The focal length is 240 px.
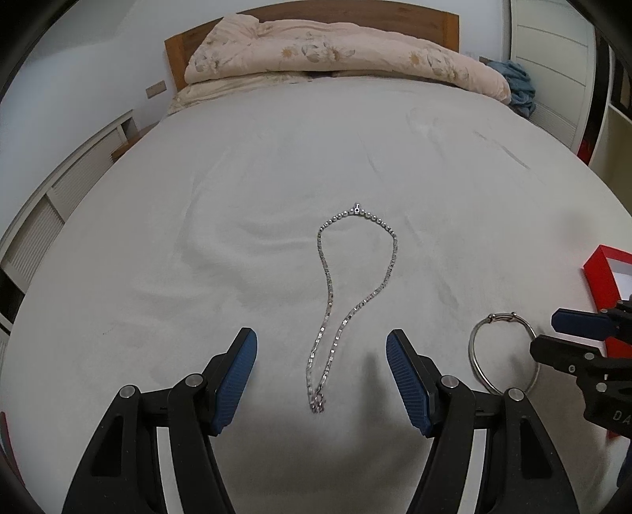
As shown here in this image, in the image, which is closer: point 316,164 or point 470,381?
point 470,381

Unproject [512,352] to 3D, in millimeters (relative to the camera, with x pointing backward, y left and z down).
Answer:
(-132, -143, 62)

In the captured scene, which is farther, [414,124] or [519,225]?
[414,124]

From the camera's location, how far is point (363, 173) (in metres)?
0.28

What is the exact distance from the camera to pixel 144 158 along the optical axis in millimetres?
478

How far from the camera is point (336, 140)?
350 millimetres

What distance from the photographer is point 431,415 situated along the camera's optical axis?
6.2cm

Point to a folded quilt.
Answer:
[336, 51]

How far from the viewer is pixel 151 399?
2.50 inches

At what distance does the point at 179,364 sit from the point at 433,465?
17.5 cm

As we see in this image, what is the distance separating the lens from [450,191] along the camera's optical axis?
250mm

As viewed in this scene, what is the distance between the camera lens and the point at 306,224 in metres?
0.23

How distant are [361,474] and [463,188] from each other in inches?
12.08

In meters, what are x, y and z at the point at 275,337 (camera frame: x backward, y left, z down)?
(-0.162, 0.032, 0.047)

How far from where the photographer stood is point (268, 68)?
77.9 centimetres

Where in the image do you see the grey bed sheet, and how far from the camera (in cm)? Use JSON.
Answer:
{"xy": [237, 178], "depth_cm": 30.1}

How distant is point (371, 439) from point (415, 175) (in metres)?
0.28

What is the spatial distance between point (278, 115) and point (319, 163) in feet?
0.99
